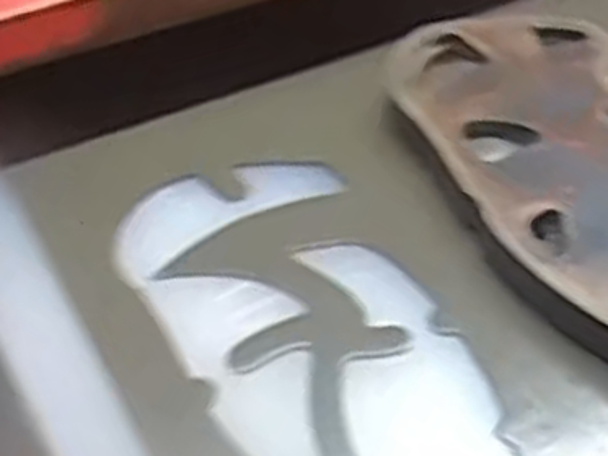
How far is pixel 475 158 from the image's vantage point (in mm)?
523

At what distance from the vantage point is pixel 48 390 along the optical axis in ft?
1.50

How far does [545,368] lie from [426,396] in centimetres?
5.2

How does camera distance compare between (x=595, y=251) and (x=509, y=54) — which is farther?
(x=509, y=54)

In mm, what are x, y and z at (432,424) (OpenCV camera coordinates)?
(51, 78, 459)

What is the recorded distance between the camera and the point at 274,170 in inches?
21.56

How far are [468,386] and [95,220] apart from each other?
7.36 inches

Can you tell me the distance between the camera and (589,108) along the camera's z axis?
548mm

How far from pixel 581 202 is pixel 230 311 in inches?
6.29

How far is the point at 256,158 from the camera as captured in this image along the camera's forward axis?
1.830ft

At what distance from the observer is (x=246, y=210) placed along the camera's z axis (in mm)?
534

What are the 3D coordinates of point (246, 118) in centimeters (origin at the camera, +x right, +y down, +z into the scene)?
(-2.8, -5.4, 57.6)

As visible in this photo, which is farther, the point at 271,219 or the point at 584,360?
the point at 271,219

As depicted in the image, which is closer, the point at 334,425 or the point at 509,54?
the point at 334,425

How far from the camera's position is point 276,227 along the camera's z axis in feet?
1.74

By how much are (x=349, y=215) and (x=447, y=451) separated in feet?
0.43

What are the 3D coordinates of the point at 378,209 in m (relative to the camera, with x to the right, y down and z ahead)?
(0.035, -0.008, 0.539)

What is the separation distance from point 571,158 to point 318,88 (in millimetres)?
133

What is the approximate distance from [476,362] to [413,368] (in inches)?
1.05

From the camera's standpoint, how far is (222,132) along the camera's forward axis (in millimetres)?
570

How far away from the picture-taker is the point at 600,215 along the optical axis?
0.51m
